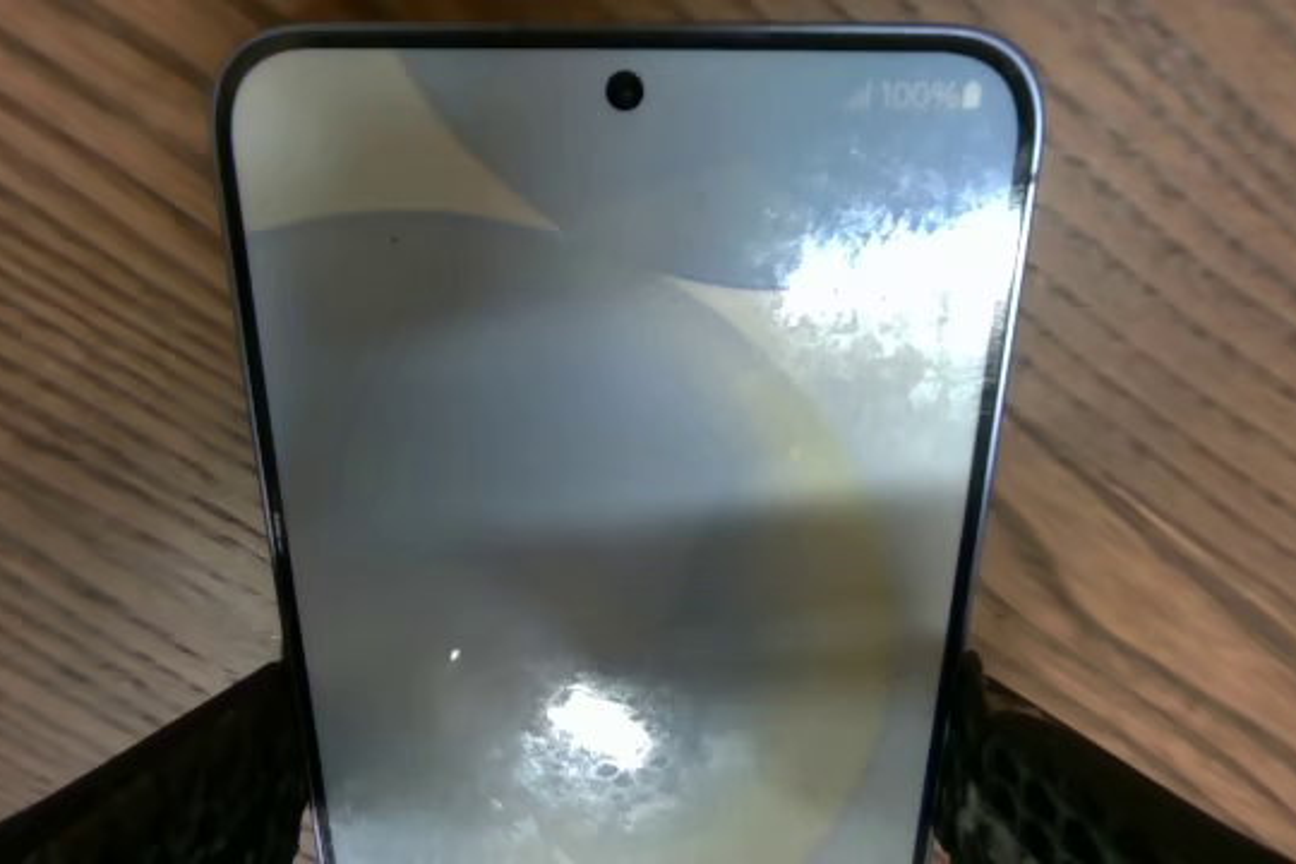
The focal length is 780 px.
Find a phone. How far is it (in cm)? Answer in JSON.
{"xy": [627, 253], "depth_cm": 7.3}
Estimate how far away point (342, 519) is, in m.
0.081
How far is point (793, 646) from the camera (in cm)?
8.6
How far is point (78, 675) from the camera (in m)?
0.097
